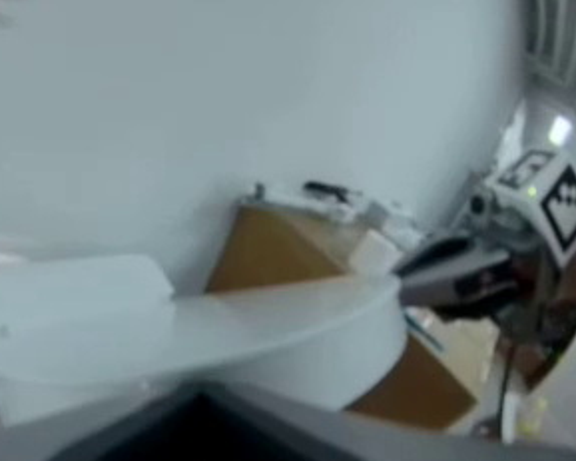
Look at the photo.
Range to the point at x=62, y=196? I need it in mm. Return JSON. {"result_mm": 532}
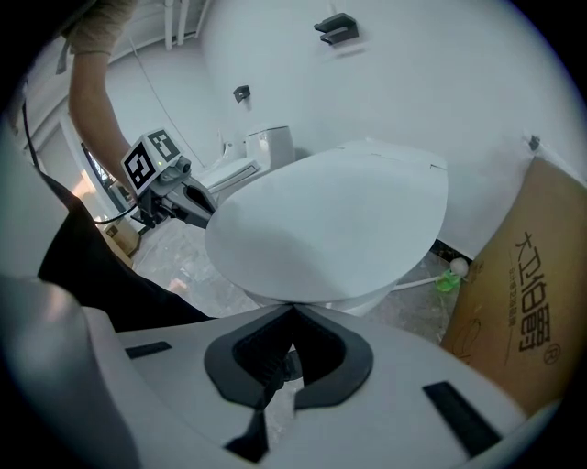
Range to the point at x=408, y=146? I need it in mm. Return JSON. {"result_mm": 444}
